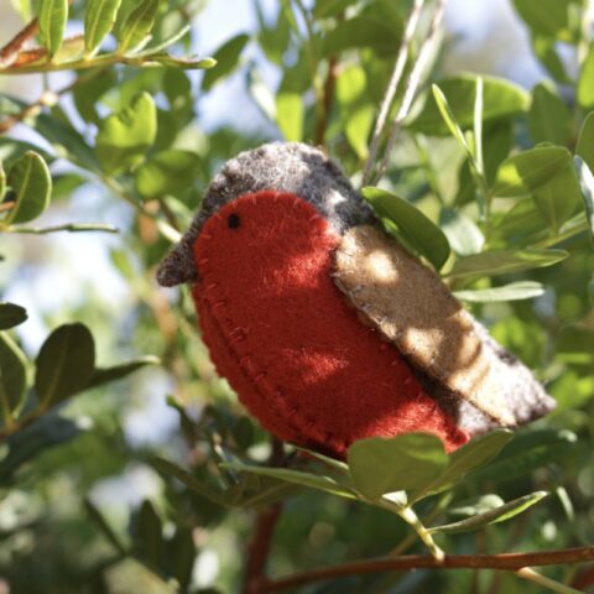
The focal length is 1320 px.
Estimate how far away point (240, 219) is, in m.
0.332
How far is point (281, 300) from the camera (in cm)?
32.3
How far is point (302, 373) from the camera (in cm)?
32.1
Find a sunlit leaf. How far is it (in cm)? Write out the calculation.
Position in the image: (493, 515)
Opposite edges: (430, 531), (547, 495)
Apparent span = √((547 − 430)² + (531 − 495)²) = 122 px
Physical span ≈ 2.8 cm
Depth = focal length × physical span / apparent span = 1320 × 2.8 / 122 = 30.3 cm
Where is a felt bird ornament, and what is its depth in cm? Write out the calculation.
Position in the image: (335, 313)
Opposite edges: (202, 209), (488, 428)
Apparent span = √((488 − 202)² + (428 − 209)²) = 360 px
Physical span ≈ 9.0 cm
Depth = focal length × physical span / apparent span = 1320 × 9.0 / 360 = 33.0 cm
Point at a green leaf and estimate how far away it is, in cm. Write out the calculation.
Position in the image: (293, 478)
Opposite edges: (220, 464), (353, 494)
Apparent span = √((353 − 220)² + (494 − 464)²) = 136 px
Physical span ≈ 3.0 cm
Depth = focal length × physical span / apparent span = 1320 × 3.0 / 136 = 29.1 cm
